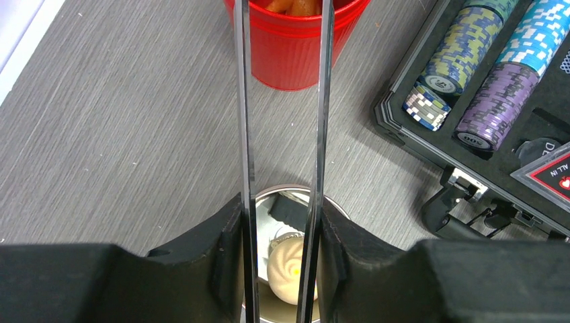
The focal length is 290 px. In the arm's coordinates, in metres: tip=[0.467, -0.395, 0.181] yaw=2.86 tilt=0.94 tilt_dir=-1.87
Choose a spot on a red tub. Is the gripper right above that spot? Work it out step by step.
Red tub: pixel (286, 36)
Going straight down, the gripper lands at: (279, 192)
Error right in the picture: about 0.003 m
Error up in the picture: about 0.094 m
Picture right, in the arm's axes = (cos(yaw), sin(yaw)) = (cos(2.86), sin(2.86)) = (-0.961, 0.278)
Picture up, in the arm's axes = (-sin(yaw), cos(yaw)) = (-0.278, -0.961)
Move = error right * picture right + error up * picture up = 0.003 * (-0.961, 0.278) + 0.094 * (-0.278, -0.961) = (-0.029, -0.089) m
Target = tip + move = (0.467, -0.395) + (-0.029, -0.089) = (0.438, -0.484) m
Length of the move = sqrt((-0.029)^2 + (-0.089)^2) = 0.094 m
Lined up (within 0.02 m)? 0.094 >= 0.02, so no
